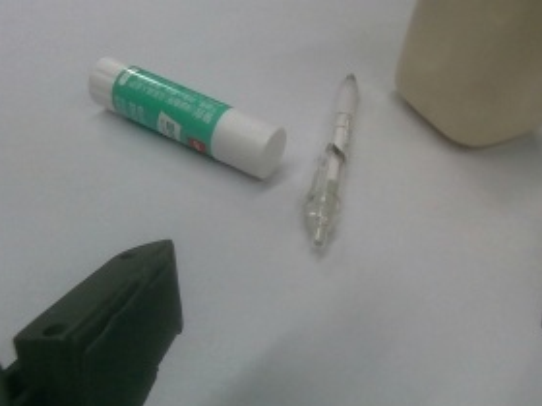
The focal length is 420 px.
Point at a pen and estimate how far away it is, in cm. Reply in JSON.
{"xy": [322, 203], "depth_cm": 18.7}
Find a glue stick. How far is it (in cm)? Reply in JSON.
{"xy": [192, 118], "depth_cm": 18.8}
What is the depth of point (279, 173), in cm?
20.6
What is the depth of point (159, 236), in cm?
16.8
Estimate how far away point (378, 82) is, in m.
0.28
